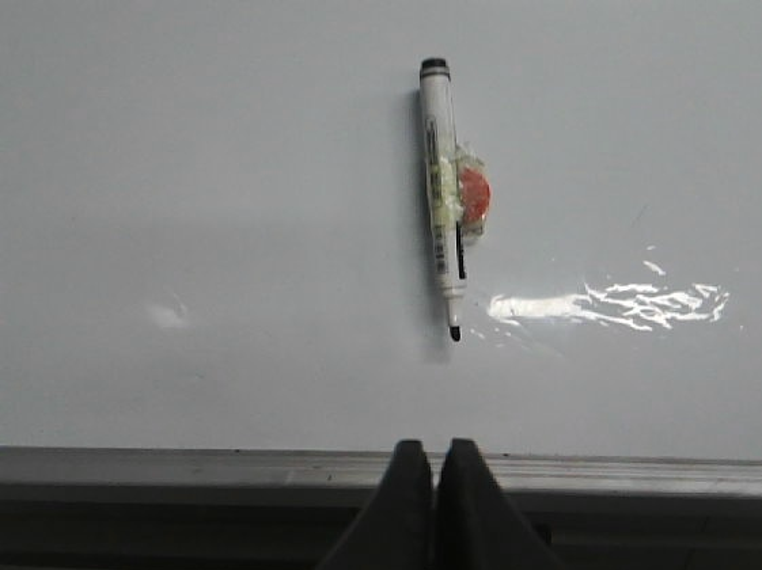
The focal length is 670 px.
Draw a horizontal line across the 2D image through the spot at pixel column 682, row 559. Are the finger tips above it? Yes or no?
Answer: Yes.
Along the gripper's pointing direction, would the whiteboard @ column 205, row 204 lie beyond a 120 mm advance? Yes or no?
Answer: Yes.
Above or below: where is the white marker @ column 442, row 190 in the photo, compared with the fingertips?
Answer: In the photo, the white marker @ column 442, row 190 is above the fingertips.
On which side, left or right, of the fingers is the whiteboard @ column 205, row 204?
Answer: Confirmed: left.
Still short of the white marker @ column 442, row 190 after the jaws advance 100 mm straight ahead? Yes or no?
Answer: Yes.
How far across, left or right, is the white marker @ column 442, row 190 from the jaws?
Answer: It's 6 mm to the right.
